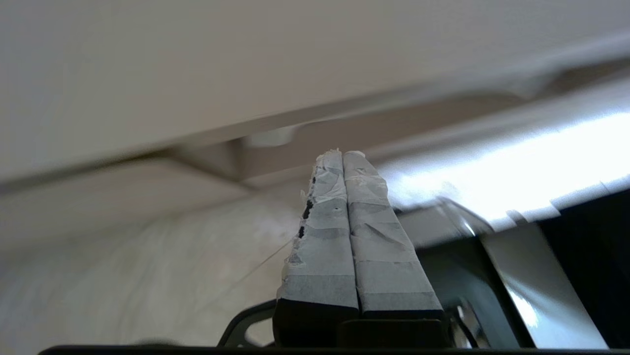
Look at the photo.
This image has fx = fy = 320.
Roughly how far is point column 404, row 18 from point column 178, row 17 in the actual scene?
0.135 m
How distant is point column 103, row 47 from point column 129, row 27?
0.019 m
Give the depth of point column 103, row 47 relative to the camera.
0.180 m
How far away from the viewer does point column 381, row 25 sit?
0.199 m
